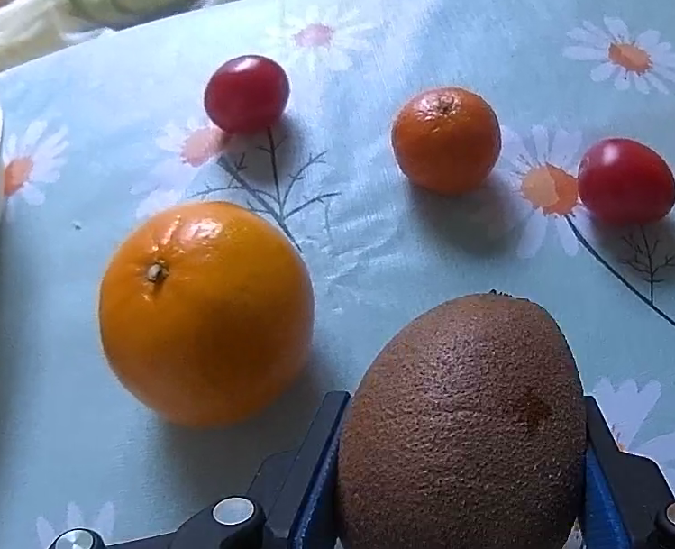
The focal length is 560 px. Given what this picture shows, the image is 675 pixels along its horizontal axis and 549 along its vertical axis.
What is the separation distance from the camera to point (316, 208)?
0.189m

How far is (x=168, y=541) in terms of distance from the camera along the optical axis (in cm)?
8.1

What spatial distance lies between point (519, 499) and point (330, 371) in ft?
0.274

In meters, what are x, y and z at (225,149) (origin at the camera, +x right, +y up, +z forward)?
(-0.045, 0.048, 0.210)

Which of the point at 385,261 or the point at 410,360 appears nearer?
the point at 410,360

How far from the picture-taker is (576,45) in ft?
0.731

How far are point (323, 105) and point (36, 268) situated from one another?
0.429 ft

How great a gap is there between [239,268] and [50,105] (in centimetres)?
18.9

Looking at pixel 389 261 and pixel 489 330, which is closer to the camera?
pixel 489 330

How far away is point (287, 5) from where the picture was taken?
0.259 m

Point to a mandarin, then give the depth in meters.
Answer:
(446, 138), 0.166 meters

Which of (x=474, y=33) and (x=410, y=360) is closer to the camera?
(x=410, y=360)

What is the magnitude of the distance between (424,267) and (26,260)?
15.4 cm

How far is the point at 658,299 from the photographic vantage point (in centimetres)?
15.6

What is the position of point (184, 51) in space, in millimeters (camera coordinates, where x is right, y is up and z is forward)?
(-79, 105, 249)

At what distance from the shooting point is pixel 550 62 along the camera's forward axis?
0.218m

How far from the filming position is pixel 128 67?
0.816ft

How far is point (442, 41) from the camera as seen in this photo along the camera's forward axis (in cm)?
23.1

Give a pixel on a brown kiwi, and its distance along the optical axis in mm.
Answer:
(462, 454), 86 mm
